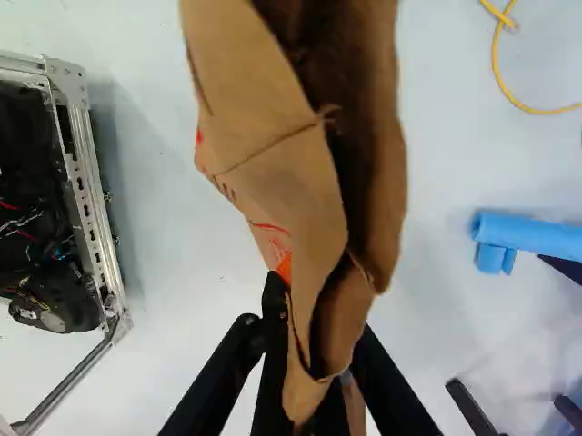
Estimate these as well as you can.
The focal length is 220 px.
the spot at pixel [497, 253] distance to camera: 39.4 centimeters
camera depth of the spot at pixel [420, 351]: 55.6 centimeters
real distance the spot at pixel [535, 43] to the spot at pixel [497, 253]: 33.8 centimeters
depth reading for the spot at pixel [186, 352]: 62.6 centimeters
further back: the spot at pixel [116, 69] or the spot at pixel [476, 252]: The spot at pixel [476, 252]
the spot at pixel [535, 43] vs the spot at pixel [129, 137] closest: The spot at pixel [535, 43]
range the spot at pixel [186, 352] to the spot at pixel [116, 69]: 69.3 centimeters
